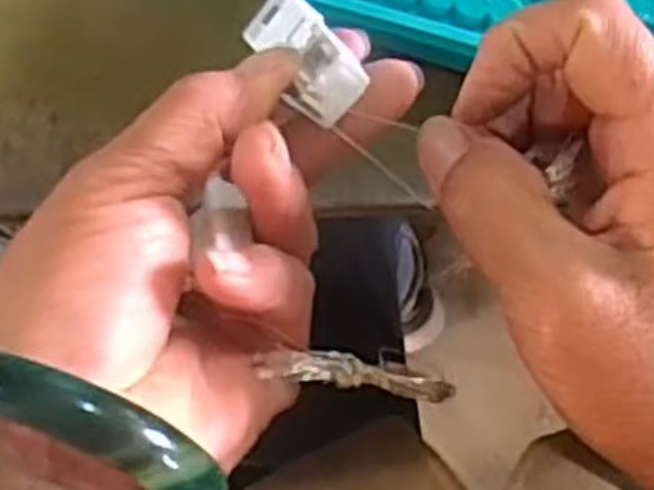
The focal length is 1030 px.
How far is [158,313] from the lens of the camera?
9.26 inches

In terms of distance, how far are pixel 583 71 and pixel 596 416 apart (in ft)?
0.256

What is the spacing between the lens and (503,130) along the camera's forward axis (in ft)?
0.823

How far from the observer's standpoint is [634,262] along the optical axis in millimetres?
225

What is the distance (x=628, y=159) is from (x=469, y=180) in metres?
0.037

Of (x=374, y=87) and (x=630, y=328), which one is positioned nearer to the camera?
(x=630, y=328)

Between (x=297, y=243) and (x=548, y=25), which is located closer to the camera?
(x=548, y=25)

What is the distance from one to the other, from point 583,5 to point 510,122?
39mm

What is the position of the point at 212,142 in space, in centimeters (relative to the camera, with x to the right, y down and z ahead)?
(-2.7, -2.4, 24.3)

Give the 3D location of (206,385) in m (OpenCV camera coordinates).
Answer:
(-0.027, 0.032, 0.243)

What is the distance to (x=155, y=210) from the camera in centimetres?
23.4

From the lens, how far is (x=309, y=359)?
0.248 meters

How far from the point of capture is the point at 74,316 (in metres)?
0.223

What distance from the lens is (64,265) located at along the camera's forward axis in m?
0.226

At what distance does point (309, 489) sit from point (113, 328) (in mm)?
269

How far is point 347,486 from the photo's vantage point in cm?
47.0

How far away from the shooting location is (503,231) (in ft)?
0.749

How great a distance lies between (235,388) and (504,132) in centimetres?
8.9

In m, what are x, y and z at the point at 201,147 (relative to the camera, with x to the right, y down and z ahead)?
(-0.029, -0.023, 0.242)
